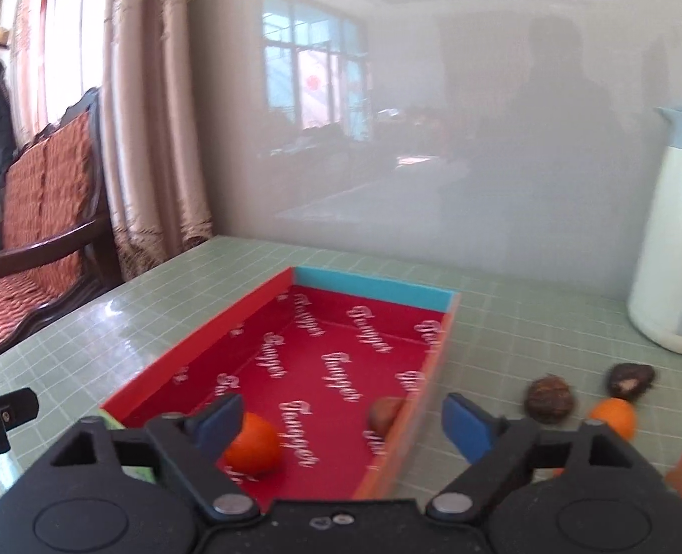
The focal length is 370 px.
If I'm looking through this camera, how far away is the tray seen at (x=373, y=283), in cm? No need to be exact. 32
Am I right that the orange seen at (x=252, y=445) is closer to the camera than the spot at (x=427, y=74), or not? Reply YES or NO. YES
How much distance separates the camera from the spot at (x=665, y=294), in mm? 263
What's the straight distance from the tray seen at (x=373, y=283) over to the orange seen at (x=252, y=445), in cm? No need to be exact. 18
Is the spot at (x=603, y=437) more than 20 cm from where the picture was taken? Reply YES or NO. NO
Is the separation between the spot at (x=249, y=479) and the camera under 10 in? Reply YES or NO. YES
